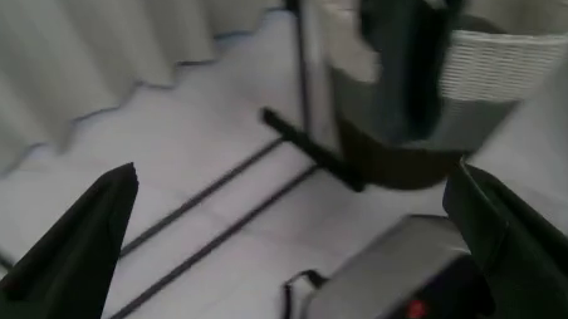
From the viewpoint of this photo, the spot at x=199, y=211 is 42 inches away.
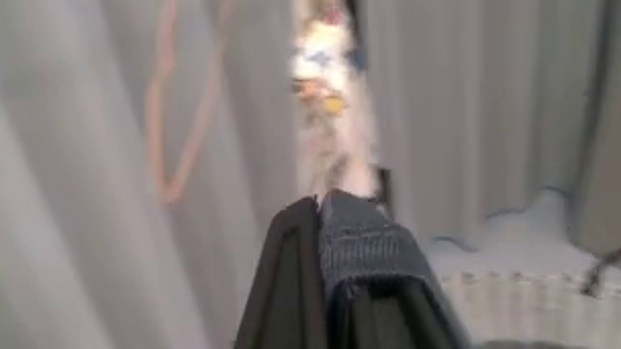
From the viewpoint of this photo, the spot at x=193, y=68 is 48 inches away.
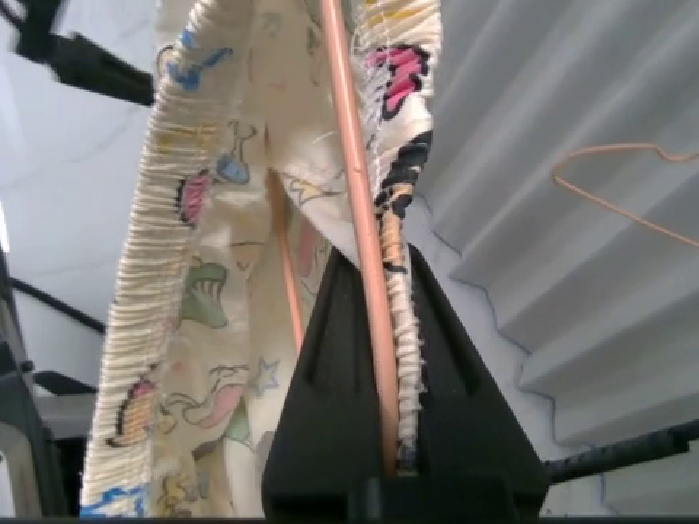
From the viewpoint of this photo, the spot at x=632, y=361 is 47 inches away.
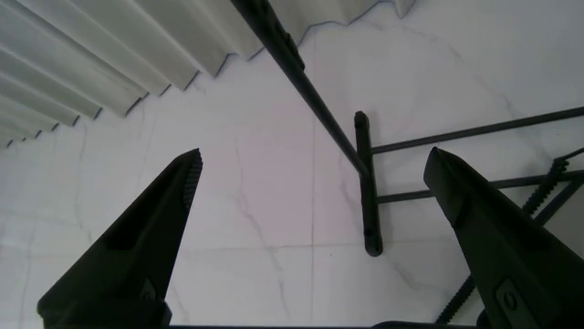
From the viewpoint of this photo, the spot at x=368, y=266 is 29 inches away.
